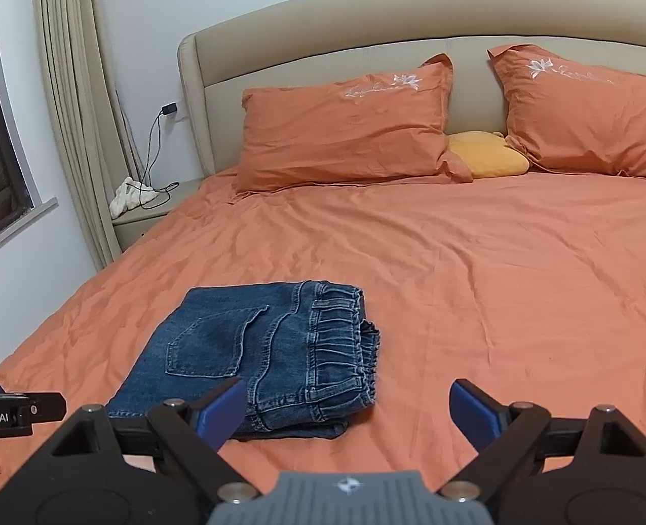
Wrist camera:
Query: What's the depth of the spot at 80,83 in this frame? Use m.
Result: Close to 1.175 m.
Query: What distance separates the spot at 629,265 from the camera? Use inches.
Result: Somewhere near 18.2 in.
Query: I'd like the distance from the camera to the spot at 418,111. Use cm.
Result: The depth is 93.8 cm.
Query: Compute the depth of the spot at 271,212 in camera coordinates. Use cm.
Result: About 92.6 cm from the camera.
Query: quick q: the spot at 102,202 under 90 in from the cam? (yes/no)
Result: yes
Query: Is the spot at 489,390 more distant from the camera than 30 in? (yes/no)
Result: no
